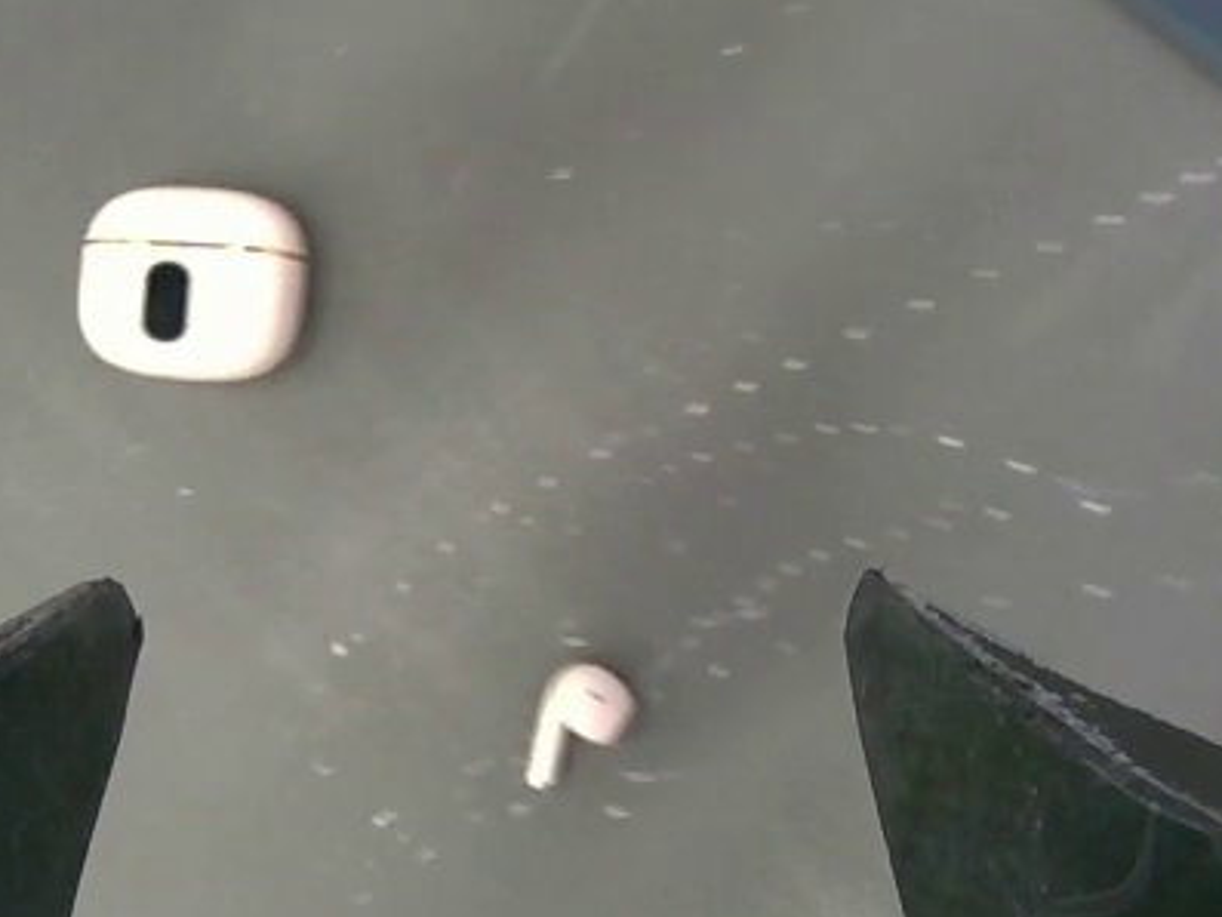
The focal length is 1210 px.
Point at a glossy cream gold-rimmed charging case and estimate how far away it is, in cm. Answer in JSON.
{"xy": [195, 269], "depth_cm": 27.5}
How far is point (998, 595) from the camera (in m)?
0.26
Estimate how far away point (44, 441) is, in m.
0.31
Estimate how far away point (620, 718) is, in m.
0.27
